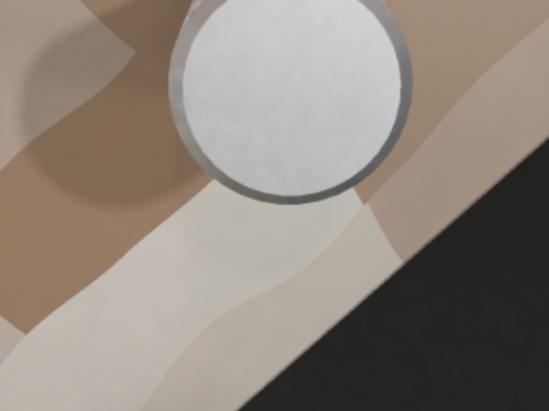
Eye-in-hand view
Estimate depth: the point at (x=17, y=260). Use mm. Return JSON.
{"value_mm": 382}
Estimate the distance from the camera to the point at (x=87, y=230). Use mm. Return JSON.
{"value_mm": 379}
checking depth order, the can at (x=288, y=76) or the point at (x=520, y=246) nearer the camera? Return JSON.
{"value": "can at (x=288, y=76)"}
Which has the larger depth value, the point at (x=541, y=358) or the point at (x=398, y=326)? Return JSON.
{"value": "point at (x=398, y=326)"}
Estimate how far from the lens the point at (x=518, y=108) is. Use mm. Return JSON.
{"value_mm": 370}
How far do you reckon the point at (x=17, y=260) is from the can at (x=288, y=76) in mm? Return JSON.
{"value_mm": 190}
